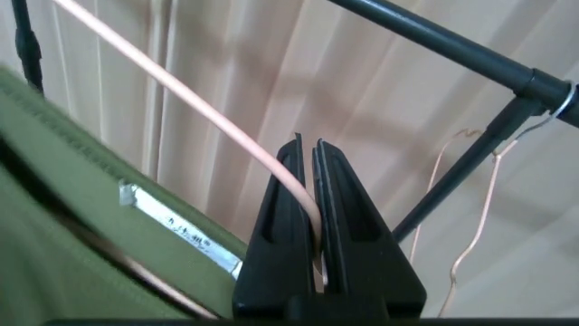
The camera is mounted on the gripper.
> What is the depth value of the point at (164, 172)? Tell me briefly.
About 910 millimetres.
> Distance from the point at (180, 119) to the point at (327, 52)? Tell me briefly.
418 millimetres
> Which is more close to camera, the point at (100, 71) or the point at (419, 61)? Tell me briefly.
The point at (419, 61) is the nearer one.
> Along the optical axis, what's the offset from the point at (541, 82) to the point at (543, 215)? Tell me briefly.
It's 410 millimetres farther away.
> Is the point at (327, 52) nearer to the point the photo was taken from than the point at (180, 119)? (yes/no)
Yes
